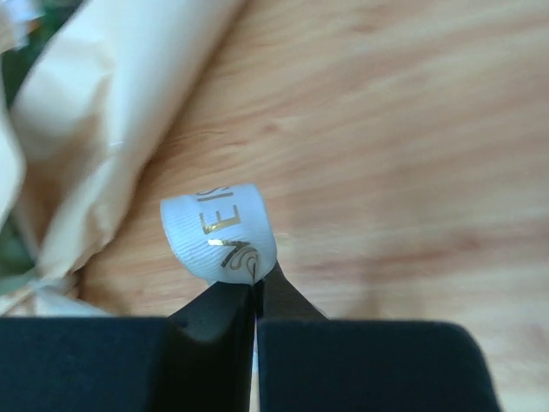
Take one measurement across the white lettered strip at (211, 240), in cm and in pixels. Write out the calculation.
Real size: about 2.8 cm
Edges: (172, 249), (271, 228)
Size in the image = sqrt((271 - 172)^2 + (249 - 228)^2) = 101 px
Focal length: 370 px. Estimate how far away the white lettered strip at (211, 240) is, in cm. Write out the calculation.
Distance = focal length * real size / size in the image = 370 * 2.8 / 101 = 10.3 cm
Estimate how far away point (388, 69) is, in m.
0.255
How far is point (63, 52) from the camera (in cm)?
27.8
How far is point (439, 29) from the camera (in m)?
0.243
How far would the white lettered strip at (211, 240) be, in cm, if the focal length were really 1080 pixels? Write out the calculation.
Distance = focal length * real size / size in the image = 1080 * 2.8 / 101 = 29.9 cm
